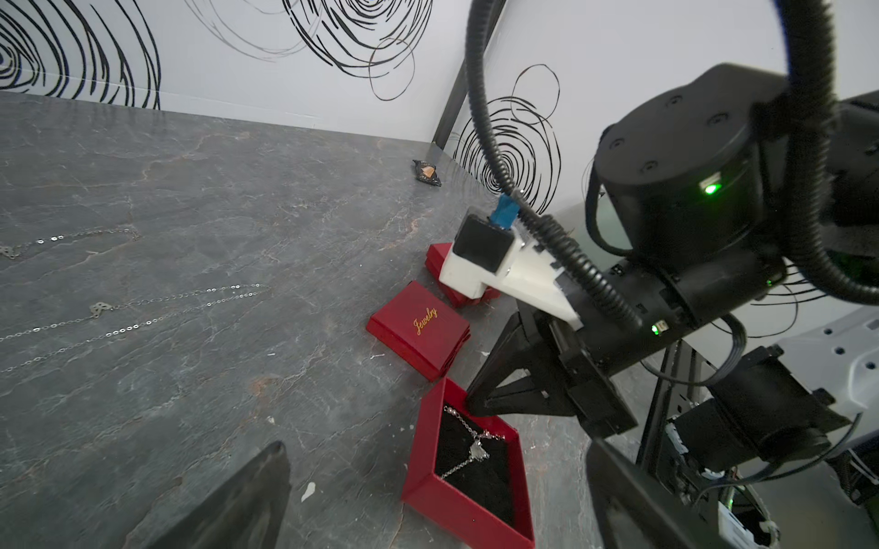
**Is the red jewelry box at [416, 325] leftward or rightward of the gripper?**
left

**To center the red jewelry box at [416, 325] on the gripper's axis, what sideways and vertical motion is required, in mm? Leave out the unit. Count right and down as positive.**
-20, 99

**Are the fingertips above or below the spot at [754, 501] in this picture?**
above

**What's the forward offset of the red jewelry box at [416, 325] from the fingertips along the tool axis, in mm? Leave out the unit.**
203

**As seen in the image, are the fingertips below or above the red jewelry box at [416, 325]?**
below

